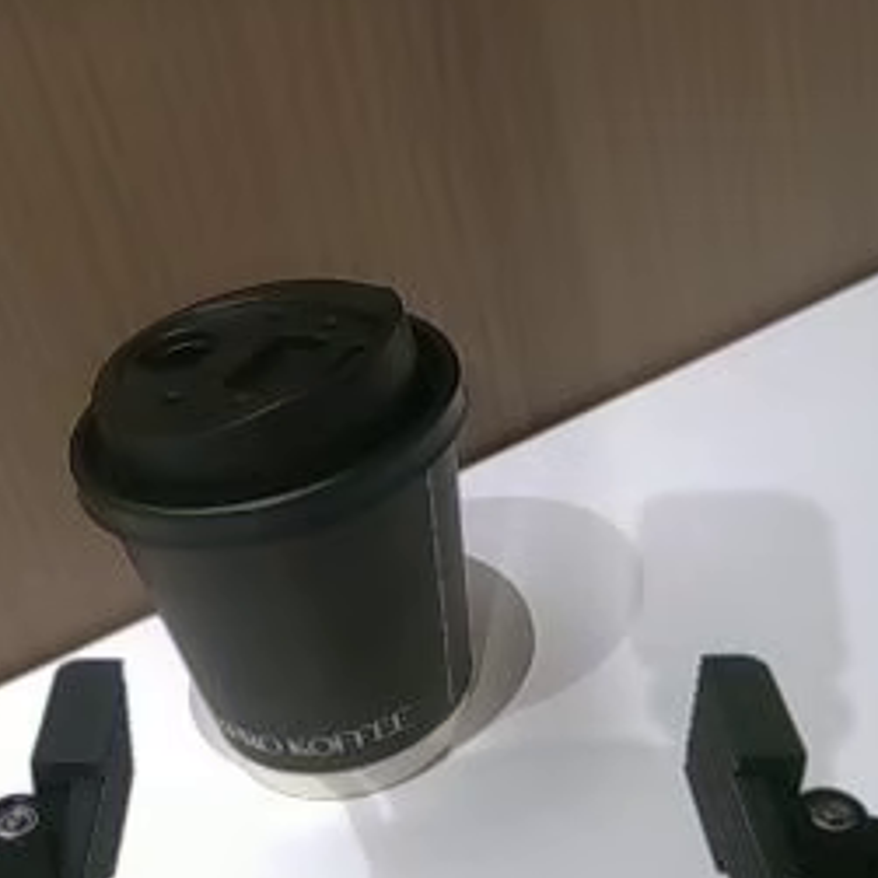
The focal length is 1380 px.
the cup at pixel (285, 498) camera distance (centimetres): 27.3
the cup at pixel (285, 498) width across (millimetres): 71
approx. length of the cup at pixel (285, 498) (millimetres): 115
